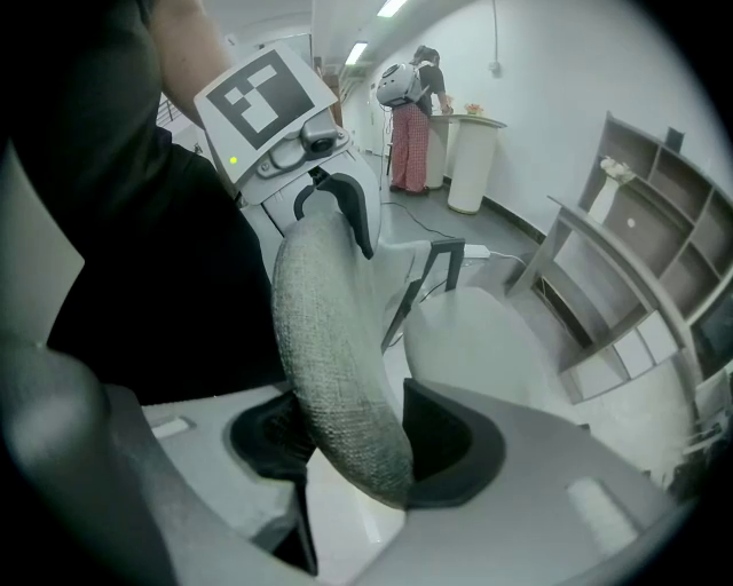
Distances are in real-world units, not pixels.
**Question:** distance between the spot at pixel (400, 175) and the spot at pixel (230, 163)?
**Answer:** roughly 74.9 inches

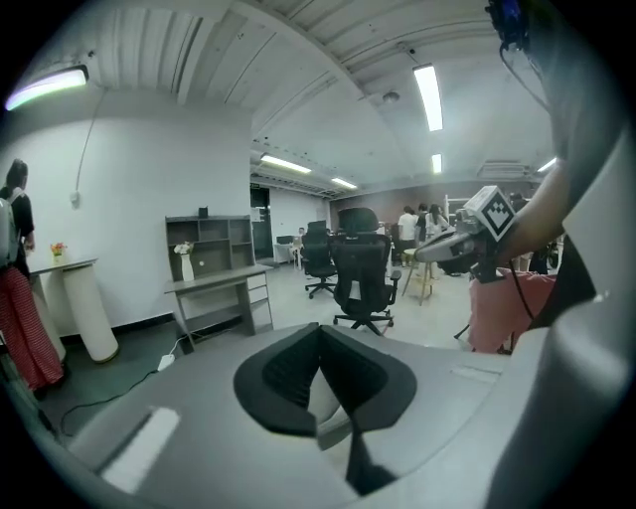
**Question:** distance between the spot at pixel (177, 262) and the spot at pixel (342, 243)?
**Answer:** roughly 62.6 inches

